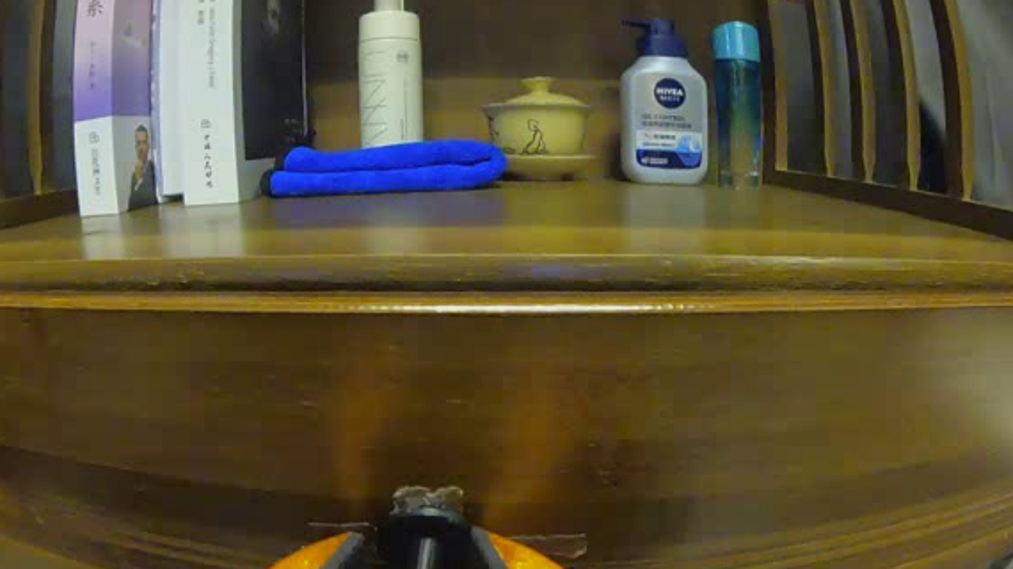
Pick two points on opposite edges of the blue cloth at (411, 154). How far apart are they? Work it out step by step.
Physical span ≈ 12.6 cm
Edges: (283, 161), (497, 151)
Span in the image = √((497 - 283)² + (161 - 151)²) = 214 px
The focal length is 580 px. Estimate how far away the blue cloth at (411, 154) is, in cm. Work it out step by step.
Depth = focal length × physical span / span in the image = 580 × 12.6 / 214 = 34.1 cm
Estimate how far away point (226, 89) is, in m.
0.285
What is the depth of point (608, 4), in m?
0.412
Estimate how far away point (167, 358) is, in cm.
14.7
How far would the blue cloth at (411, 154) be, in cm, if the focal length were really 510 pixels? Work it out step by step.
Depth = focal length × physical span / span in the image = 510 × 12.6 / 214 = 30.0 cm
